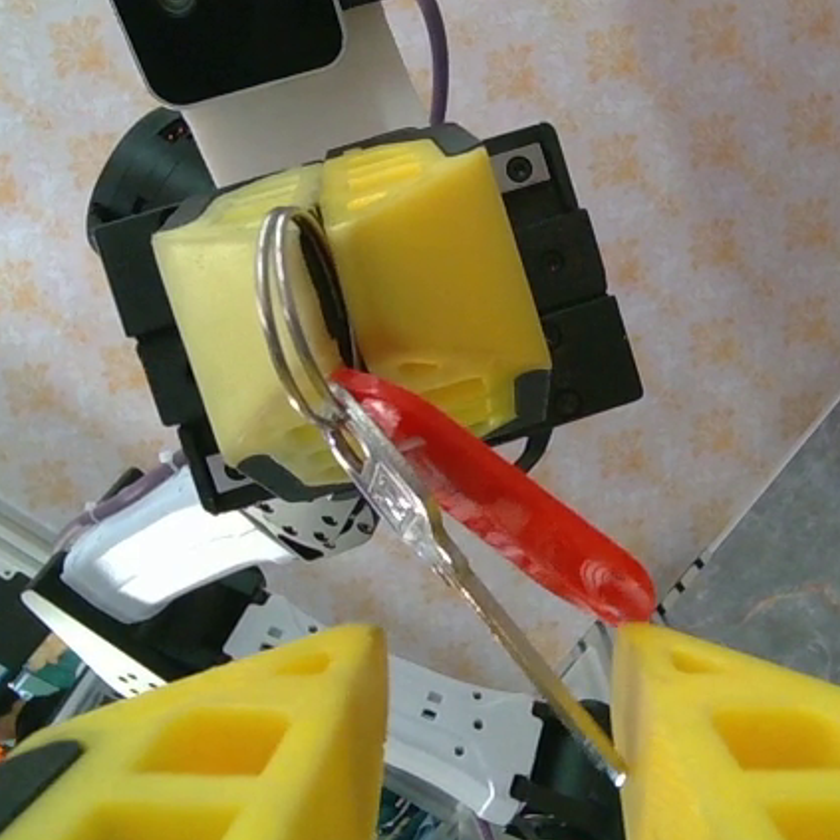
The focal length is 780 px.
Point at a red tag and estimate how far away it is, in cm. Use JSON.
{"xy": [483, 491], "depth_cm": 9.0}
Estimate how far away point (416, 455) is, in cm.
9.0
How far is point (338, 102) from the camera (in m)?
0.182
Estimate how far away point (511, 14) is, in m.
0.684
